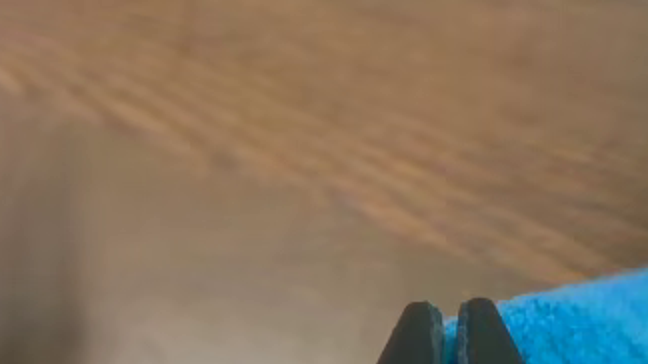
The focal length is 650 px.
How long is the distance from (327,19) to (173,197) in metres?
0.155

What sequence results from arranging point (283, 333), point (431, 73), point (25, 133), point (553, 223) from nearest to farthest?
point (553, 223) → point (283, 333) → point (431, 73) → point (25, 133)

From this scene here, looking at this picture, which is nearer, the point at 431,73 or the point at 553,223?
the point at 553,223

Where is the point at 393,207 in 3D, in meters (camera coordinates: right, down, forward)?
(0.042, 0.015, 0.393)

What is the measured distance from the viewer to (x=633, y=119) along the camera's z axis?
1.200 feet

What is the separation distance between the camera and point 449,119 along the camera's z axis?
40.1cm

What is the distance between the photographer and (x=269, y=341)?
15.31 inches

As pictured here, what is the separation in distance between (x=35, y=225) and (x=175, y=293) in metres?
0.113

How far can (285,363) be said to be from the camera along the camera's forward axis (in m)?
0.382

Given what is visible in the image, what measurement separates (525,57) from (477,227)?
116 mm

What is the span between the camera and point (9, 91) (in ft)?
1.658

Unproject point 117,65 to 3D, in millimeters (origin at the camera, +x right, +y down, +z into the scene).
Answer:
(-144, -84, 487)

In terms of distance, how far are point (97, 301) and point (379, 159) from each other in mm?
190

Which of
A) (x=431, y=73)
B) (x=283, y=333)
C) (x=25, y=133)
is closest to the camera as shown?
(x=283, y=333)

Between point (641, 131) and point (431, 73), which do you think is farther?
point (431, 73)

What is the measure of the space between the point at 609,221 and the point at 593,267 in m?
0.028

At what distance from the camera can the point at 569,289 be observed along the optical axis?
34.8cm

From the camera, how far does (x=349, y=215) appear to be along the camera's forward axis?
1.311 feet

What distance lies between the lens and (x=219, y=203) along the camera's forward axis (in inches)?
16.83

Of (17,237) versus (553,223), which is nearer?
(553,223)

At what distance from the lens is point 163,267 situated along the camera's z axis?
424 millimetres

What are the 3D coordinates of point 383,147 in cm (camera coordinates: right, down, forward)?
(3.8, -2.2, 40.7)

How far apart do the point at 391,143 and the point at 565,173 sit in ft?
0.356
